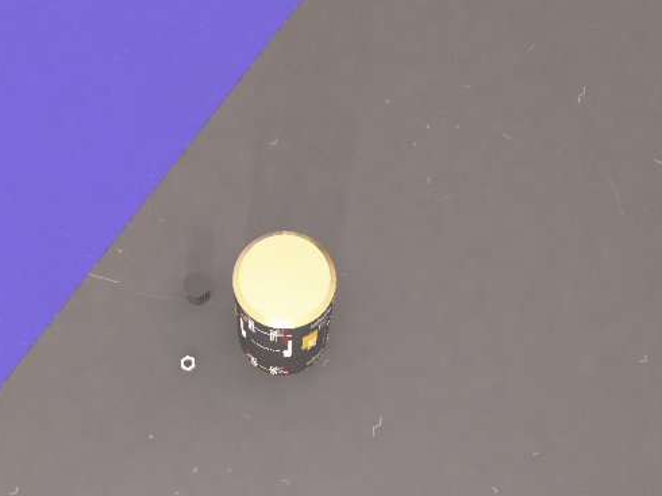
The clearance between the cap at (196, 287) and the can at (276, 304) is 3 cm.
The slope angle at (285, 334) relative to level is 89°.
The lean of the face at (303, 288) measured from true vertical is 90°.
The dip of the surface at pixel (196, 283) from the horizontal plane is 0°.
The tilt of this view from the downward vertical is 22°.
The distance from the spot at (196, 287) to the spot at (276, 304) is 13 cm.
